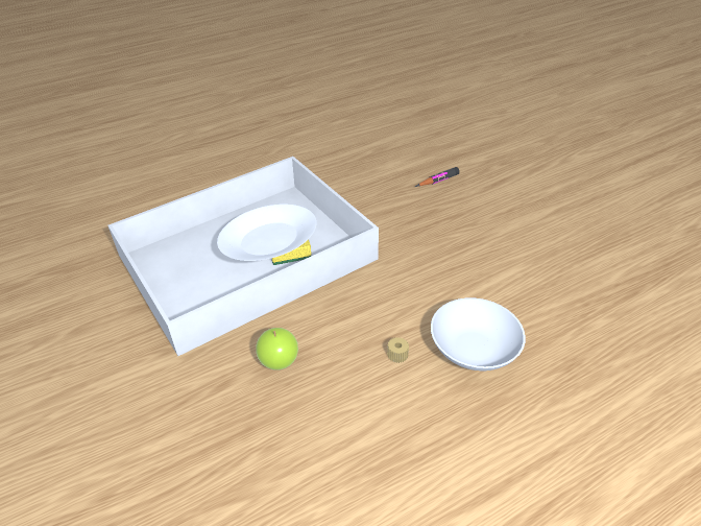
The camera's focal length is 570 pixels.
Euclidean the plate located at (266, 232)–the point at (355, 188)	26.4 cm
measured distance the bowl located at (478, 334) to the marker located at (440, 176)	43.6 cm
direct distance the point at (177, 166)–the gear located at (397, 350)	74.1 cm
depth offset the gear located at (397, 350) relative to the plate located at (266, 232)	-18.6 cm
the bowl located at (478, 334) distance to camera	92.4 cm
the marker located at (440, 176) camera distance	123.9 cm
